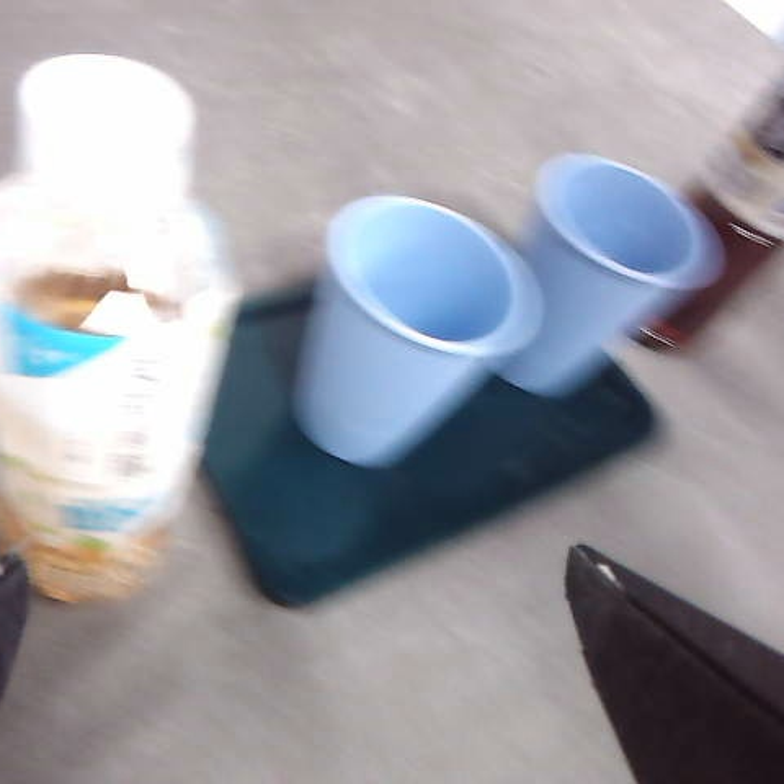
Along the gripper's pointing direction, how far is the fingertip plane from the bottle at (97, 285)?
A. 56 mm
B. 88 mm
A. 56 mm
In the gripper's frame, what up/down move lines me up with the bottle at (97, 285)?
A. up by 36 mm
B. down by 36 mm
A. up by 36 mm
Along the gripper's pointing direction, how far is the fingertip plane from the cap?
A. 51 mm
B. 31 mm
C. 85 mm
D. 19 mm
A. 51 mm
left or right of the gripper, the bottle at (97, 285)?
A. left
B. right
A. left
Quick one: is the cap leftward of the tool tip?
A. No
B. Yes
B. Yes
